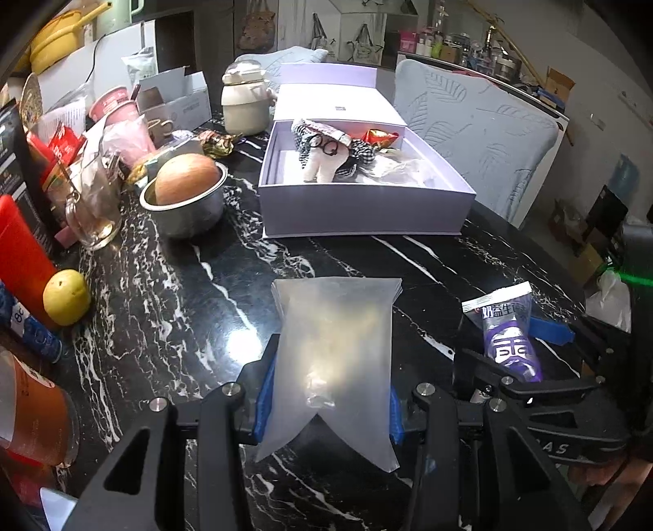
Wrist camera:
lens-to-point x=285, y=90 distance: 41.5 centimetres.
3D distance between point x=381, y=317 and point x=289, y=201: 14.2 centimetres.
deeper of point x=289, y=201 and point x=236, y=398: Point x=289, y=201.
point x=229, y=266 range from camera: 21.8 centimetres.
